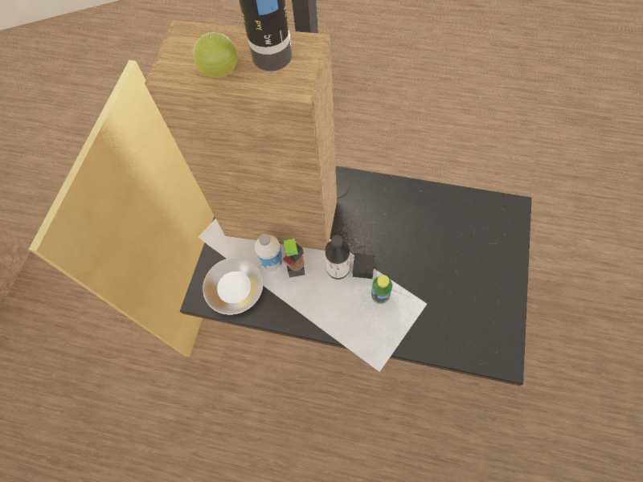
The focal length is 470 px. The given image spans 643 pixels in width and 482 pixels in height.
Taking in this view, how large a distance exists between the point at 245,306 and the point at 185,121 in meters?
0.574

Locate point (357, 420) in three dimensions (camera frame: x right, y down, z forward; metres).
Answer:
(0.150, 0.752, 1.983)

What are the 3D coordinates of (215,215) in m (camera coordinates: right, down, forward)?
(-0.299, -0.072, 1.339)

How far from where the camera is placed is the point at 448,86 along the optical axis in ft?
8.977

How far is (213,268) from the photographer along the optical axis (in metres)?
1.392

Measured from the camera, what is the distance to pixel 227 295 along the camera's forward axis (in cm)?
137.0

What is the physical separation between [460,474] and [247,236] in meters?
1.296

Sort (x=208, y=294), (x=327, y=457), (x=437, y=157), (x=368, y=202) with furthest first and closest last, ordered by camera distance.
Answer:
1. (x=437, y=157)
2. (x=327, y=457)
3. (x=368, y=202)
4. (x=208, y=294)

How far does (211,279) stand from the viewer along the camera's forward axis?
4.541ft

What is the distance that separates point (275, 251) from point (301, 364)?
942 millimetres

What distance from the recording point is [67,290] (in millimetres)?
2302

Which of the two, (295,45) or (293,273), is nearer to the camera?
(295,45)

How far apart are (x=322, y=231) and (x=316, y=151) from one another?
0.370 metres

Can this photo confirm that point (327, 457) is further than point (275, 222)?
Yes

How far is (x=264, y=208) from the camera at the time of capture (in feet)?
4.085

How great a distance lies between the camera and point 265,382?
206.8 cm

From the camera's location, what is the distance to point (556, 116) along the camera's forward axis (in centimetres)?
260.8
